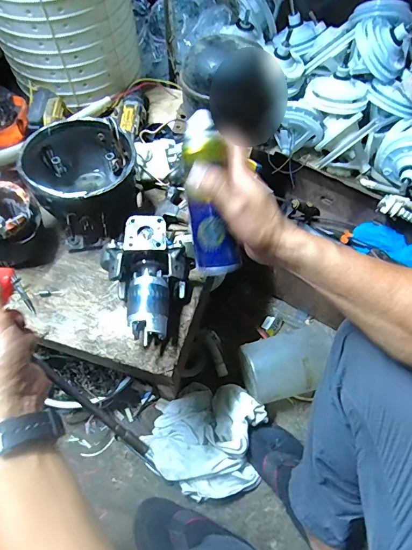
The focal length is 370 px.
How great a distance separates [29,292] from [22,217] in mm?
121

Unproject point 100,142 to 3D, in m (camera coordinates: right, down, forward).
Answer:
(-0.192, -0.240, 0.679)

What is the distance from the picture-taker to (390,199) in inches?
31.31

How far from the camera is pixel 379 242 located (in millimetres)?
867

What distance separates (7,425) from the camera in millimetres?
280

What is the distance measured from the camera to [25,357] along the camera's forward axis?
317mm

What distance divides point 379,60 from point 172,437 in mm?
923

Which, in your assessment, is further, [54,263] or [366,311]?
[54,263]

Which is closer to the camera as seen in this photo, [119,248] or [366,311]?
[366,311]

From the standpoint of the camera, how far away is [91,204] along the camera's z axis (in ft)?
1.992

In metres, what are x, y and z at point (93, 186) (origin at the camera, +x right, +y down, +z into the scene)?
(-0.212, -0.167, 0.706)

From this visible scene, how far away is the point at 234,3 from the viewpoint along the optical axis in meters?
1.134

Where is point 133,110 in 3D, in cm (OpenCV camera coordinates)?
(-14.7, -33.5, 76.0)

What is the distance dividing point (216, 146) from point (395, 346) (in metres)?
0.274

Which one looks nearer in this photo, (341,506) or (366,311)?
(366,311)

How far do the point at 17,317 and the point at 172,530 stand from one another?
0.531 metres

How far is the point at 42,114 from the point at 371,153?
2.644ft

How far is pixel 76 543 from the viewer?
0.266 m

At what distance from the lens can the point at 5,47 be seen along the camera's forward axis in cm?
73.7

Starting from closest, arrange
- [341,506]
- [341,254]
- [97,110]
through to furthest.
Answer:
[341,254] < [341,506] < [97,110]

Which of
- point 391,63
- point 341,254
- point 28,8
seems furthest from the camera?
point 391,63

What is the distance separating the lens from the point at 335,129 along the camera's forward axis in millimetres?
901

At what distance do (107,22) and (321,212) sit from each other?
0.631 meters
